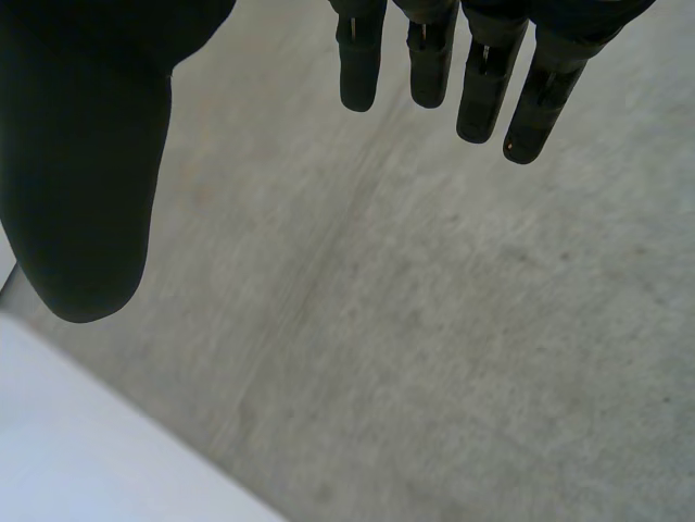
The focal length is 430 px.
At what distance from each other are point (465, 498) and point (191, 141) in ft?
2.643

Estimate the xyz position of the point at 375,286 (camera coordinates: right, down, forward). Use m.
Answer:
(0.054, 0.050, 0.734)

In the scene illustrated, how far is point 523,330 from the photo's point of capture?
0.674 metres

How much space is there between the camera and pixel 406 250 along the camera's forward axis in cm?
73.2

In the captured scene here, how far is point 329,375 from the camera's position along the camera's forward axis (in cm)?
72.8

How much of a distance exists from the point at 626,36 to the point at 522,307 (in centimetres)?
48.3

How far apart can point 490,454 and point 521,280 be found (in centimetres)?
27.5

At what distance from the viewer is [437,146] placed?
2.454 ft

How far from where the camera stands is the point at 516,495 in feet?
2.106

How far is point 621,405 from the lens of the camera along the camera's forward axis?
0.631 meters

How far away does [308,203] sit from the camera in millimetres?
783

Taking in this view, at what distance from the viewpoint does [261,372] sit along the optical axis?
755 mm

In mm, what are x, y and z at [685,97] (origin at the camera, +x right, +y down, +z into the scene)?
(543, -254, 673)

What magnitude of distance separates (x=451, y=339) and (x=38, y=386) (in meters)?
0.695

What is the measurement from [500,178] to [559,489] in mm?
489

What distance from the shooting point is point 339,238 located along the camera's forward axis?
76.1 cm

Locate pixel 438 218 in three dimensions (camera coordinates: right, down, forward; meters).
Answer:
(0.161, -0.067, 0.729)

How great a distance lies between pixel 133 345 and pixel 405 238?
55.5 cm
